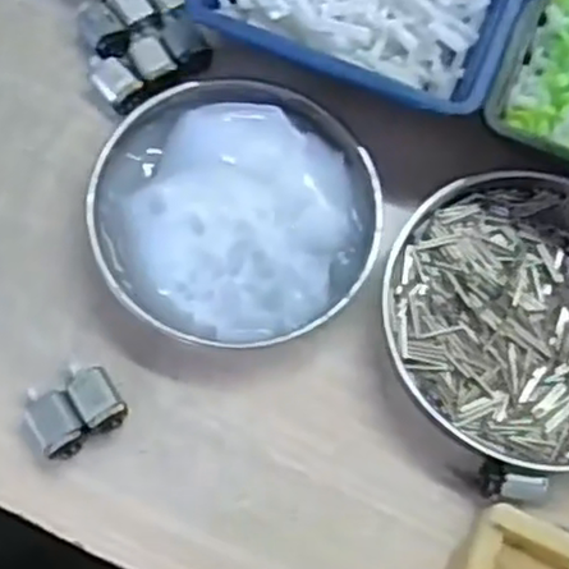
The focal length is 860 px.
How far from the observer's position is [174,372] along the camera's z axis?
38.7 centimetres

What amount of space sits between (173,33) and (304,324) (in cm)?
16.8

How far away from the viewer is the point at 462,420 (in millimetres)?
382

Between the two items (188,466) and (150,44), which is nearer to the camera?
(188,466)

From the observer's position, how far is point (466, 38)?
1.309 ft

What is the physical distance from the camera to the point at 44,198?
0.404 m

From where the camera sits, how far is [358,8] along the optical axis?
15.42 inches

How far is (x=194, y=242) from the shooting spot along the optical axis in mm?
379

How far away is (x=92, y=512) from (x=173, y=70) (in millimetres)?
212

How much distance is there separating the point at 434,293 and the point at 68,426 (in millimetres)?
174

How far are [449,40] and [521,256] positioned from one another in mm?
107

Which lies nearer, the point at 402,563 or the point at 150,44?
the point at 402,563

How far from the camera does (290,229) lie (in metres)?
0.387

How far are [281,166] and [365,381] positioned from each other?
0.343 feet

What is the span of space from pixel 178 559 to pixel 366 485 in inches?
3.39

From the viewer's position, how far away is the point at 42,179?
0.407 metres

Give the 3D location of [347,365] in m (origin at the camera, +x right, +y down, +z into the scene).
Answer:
(0.028, 0.036, 0.396)

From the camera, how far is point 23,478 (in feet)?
1.210

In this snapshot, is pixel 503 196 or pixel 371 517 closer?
pixel 371 517

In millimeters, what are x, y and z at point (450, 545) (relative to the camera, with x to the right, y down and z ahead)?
(71, 111, 378)

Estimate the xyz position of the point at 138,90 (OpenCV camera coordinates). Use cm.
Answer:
(-7.2, -9.6, 41.7)
